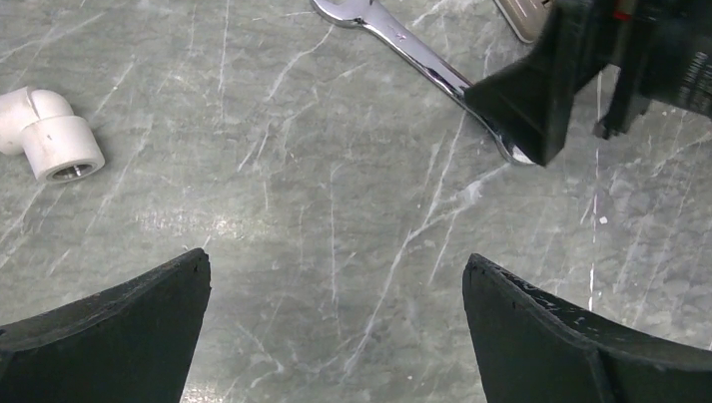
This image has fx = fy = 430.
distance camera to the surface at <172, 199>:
0.290 meters.
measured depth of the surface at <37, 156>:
0.245 meters.
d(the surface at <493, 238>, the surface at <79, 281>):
0.293 meters.
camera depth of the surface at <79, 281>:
0.272 meters.
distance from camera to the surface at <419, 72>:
0.340 meters.
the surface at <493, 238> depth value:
0.337 meters.
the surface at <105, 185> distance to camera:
0.282 meters.
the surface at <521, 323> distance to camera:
0.097 meters.
